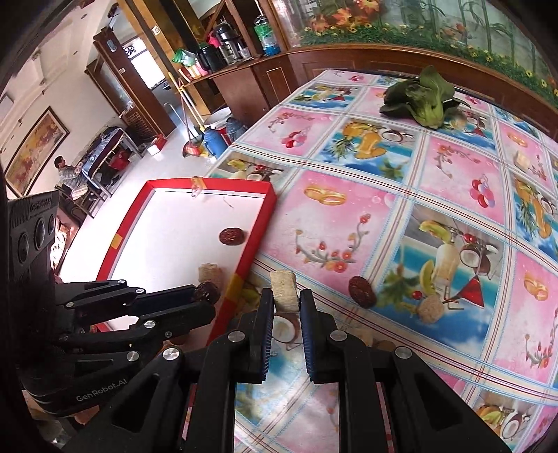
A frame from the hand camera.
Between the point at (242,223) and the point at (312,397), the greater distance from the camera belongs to the point at (242,223).
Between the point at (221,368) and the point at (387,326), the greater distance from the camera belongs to the point at (387,326).
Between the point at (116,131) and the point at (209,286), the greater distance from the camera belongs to the point at (116,131).
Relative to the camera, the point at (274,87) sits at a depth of 117.7 cm.
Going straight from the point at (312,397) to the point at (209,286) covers 12.5 cm.
